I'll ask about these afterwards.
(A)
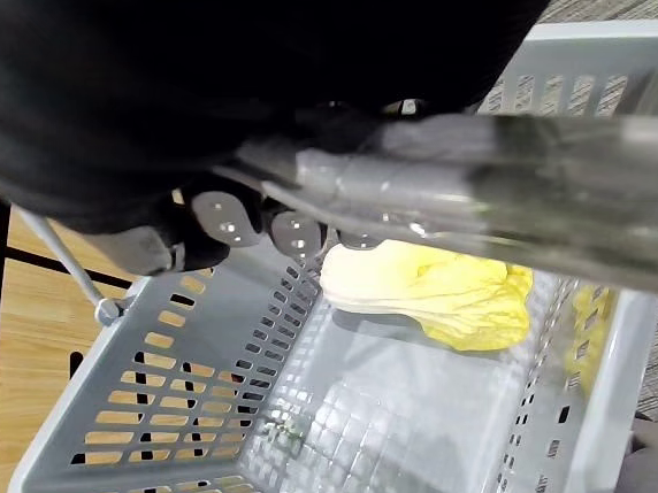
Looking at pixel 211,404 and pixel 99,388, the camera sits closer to pixel 99,388.
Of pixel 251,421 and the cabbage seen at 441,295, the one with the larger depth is pixel 251,421.
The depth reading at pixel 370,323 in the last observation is 326 mm.
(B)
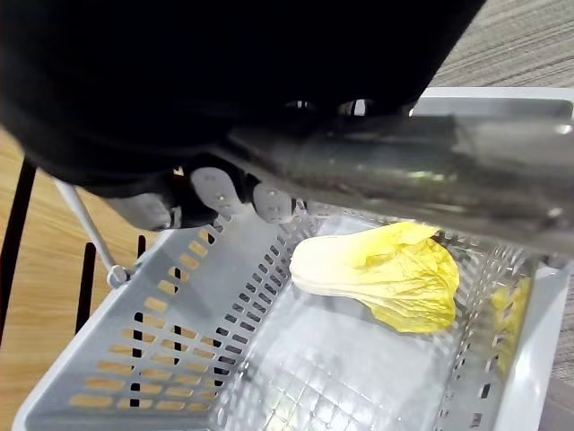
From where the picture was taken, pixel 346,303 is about 319 mm away.
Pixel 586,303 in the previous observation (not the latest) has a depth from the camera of 181 mm.
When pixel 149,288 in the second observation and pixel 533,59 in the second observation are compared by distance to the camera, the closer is pixel 149,288 in the second observation.
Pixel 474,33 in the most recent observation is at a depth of 701 mm.
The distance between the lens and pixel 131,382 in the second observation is 230 mm.
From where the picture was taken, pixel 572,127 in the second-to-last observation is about 51 mm away.
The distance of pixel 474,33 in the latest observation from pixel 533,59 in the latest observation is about 159 mm.
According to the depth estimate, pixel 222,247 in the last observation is 273 mm from the camera.
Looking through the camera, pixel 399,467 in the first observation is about 275 mm away.
